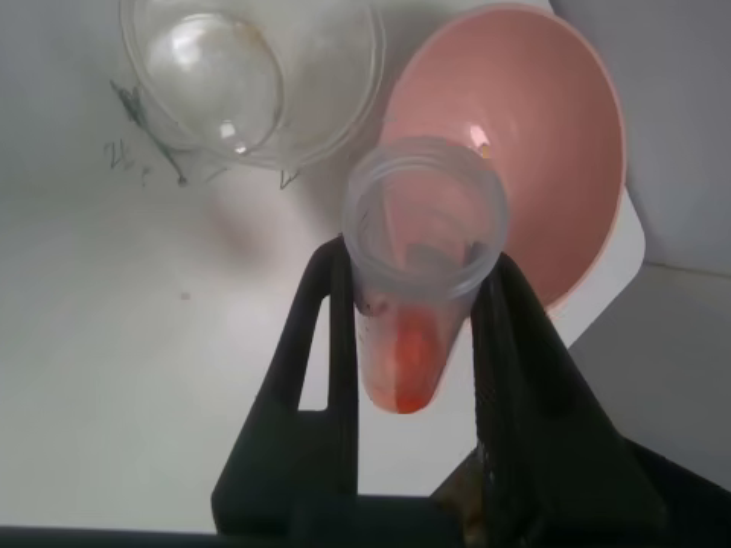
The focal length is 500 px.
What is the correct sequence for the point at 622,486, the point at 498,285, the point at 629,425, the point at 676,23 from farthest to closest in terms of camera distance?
1. the point at 629,425
2. the point at 676,23
3. the point at 498,285
4. the point at 622,486

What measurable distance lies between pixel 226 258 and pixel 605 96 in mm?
215

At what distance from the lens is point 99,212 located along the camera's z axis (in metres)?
0.229

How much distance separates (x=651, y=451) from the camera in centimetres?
67.6

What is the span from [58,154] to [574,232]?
0.866ft

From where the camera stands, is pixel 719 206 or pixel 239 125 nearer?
pixel 239 125

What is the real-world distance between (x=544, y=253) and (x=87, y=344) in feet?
0.808

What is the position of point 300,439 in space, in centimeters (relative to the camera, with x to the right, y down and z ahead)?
(-1.0, 2.6, 7.7)

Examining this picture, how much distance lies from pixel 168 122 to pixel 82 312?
3.88 inches

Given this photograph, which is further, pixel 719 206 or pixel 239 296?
pixel 719 206

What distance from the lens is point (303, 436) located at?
0.255 feet

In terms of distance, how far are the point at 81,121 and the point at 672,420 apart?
0.643 m

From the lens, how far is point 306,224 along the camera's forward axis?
0.894 feet

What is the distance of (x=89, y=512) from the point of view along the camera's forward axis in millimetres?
250

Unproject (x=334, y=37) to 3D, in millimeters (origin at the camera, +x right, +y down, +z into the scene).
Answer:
(-16, -125, 262)

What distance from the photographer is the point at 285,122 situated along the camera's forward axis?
0.258 m

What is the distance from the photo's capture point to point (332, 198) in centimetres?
27.7

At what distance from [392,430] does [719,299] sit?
0.276 m

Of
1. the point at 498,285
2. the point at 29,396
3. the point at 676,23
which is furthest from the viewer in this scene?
the point at 676,23

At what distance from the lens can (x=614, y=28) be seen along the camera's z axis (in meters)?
0.298

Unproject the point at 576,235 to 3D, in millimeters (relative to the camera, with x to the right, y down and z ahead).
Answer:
(120, -22, 279)

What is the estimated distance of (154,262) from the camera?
0.798 ft
